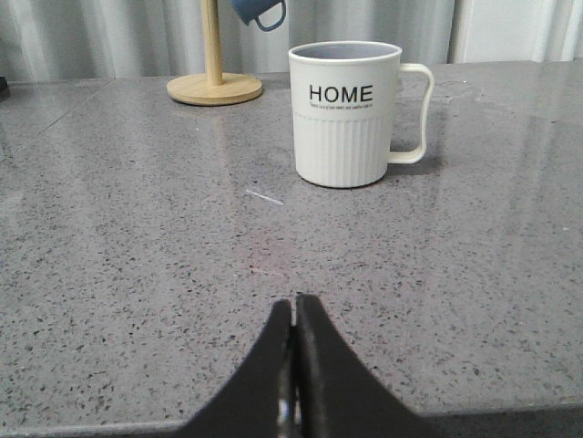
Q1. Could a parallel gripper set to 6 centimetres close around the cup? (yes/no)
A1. no

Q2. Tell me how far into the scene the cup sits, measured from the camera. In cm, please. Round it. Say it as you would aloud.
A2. thirty-two centimetres

